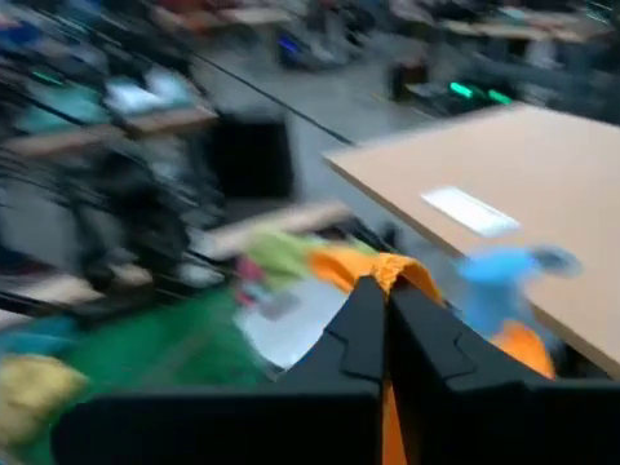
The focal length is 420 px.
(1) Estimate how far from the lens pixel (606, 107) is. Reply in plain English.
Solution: The depth at pixel (606, 107) is 297 cm.
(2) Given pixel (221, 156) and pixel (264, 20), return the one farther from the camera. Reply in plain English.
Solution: Between pixel (221, 156) and pixel (264, 20), the more distant from the lens is pixel (264, 20).
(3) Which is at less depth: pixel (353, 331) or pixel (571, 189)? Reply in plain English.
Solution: Checking pixel (353, 331) against pixel (571, 189), the one with less depth is pixel (353, 331).
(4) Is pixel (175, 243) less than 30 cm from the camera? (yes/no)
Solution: no
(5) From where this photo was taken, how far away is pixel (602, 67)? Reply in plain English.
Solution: The depth at pixel (602, 67) is 282 cm.
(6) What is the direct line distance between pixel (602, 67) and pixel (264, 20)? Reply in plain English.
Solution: Pixel (602, 67) and pixel (264, 20) are 350 cm apart.
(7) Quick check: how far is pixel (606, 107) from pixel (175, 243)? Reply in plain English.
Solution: The straight-line distance between pixel (606, 107) and pixel (175, 243) is 355 cm.
